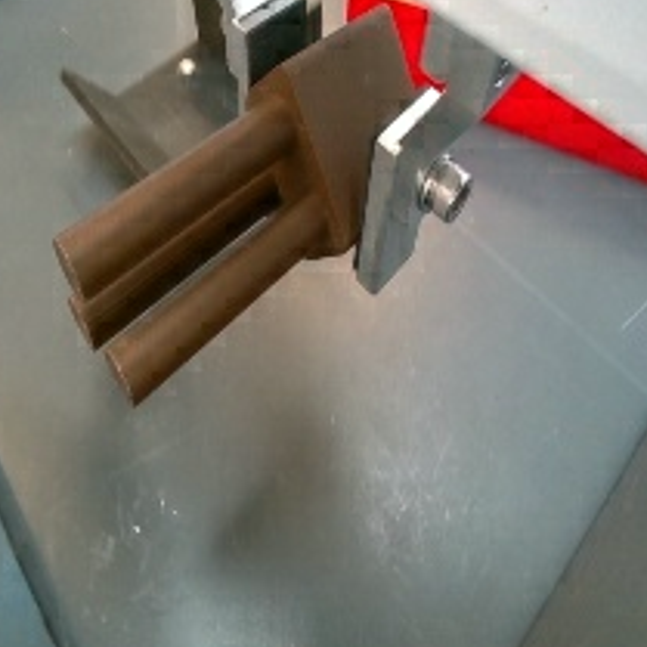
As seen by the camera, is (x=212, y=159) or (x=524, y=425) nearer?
(x=212, y=159)

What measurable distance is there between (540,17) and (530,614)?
18.8 centimetres

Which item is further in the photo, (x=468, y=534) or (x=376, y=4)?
(x=376, y=4)

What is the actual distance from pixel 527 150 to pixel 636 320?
101mm

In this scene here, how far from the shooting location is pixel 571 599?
0.630 feet

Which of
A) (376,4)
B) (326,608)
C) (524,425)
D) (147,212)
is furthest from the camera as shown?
(376,4)

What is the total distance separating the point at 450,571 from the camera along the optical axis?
0.206 meters

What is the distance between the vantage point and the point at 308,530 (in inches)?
8.31

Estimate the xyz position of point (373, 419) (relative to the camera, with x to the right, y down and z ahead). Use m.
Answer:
(0.023, 0.034, 0.233)

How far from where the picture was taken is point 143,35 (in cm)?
35.4

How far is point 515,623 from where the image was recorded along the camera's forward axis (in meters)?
0.199

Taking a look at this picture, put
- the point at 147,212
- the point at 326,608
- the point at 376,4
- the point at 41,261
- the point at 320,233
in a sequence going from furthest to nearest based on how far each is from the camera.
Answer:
1. the point at 376,4
2. the point at 41,261
3. the point at 326,608
4. the point at 320,233
5. the point at 147,212

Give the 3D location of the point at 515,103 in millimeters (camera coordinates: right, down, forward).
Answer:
(118, -102, 303)

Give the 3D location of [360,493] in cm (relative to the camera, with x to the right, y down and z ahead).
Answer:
(1.6, 5.6, 21.9)

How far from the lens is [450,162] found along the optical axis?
0.113 meters

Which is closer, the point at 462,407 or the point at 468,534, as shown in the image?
the point at 468,534

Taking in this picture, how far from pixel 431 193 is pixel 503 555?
0.475 feet

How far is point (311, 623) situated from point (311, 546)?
0.074 ft

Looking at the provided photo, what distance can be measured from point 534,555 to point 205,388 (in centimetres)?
15.6

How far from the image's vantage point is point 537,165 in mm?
305

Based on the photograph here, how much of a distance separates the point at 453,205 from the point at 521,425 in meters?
0.148

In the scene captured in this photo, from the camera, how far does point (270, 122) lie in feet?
0.394

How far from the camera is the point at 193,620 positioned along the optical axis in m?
0.195
